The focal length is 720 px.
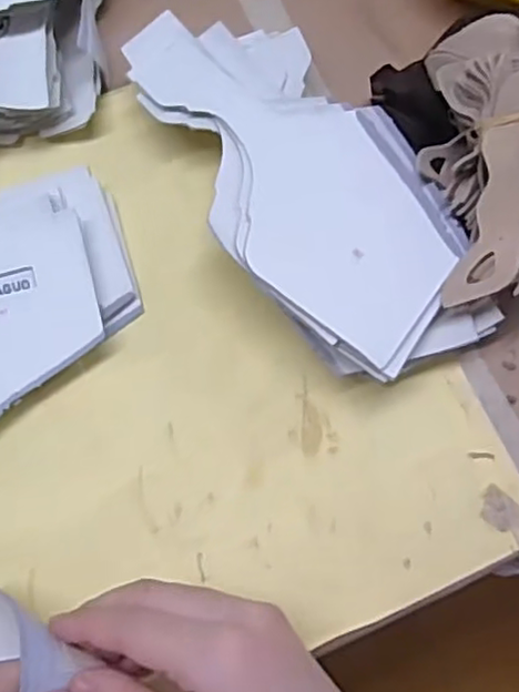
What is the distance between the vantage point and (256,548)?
0.364m

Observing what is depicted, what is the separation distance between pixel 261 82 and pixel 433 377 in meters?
0.186

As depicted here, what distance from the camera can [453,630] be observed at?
1.052m

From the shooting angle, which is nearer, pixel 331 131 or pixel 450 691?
pixel 331 131

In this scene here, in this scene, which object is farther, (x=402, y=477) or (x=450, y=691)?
(x=450, y=691)

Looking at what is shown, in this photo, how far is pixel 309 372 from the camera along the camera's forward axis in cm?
38.4

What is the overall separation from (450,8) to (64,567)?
38.3 cm

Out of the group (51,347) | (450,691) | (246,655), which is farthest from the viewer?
(450,691)

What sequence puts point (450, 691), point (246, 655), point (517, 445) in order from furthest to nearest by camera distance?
point (450, 691)
point (517, 445)
point (246, 655)

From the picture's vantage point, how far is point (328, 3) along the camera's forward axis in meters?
0.430

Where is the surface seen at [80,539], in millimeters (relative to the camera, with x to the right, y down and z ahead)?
(-88, 94, 355)

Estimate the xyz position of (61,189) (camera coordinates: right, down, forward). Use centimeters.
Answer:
(-10.7, -8.5, 37.5)

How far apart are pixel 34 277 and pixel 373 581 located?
0.224 meters

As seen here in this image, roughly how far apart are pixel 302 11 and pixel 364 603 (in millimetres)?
333

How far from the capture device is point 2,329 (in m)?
0.351

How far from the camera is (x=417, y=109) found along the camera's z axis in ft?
1.285

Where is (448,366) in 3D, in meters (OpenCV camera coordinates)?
(0.098, 0.010, 0.392)

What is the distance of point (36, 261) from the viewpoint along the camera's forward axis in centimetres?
35.9

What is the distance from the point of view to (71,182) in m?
0.380

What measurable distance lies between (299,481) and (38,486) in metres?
0.131

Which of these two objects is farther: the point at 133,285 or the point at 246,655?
the point at 133,285

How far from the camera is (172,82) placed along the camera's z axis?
1.218ft

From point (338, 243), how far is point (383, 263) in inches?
0.91
